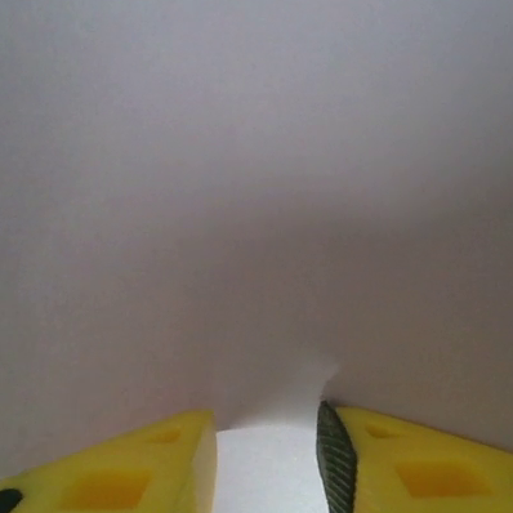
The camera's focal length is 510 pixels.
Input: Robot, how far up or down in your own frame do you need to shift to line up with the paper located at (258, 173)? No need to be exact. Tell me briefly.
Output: Around 5 cm up, I think.
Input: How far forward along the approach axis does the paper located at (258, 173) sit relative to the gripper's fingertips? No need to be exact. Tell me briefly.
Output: Around 1 cm forward.
